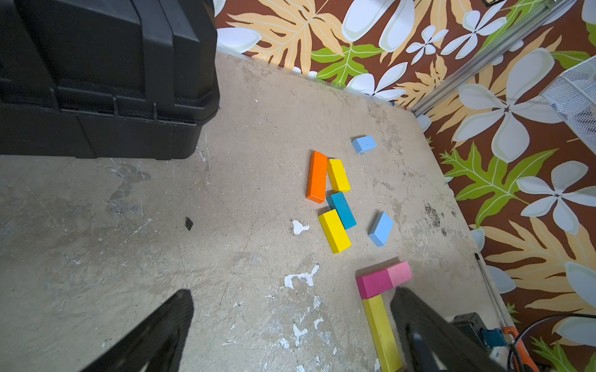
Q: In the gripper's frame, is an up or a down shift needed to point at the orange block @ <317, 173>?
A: Down
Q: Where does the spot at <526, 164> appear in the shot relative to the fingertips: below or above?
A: Above
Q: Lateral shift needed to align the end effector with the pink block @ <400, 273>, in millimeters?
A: Right: 181 mm
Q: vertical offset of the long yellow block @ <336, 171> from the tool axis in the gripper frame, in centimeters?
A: Down: 6.9 cm
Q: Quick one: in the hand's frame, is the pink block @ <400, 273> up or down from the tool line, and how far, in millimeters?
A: Down: 206 mm
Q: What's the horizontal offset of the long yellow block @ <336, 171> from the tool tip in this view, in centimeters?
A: Right: 7.5 cm
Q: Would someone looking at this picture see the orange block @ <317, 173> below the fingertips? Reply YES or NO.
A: NO
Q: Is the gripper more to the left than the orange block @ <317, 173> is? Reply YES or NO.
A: YES
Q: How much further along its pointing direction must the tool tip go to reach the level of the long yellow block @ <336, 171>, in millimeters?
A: ~293 mm
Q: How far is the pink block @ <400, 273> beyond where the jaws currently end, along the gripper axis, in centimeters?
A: ~19.4 cm
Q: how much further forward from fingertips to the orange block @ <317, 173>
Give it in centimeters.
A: ~26.8 cm
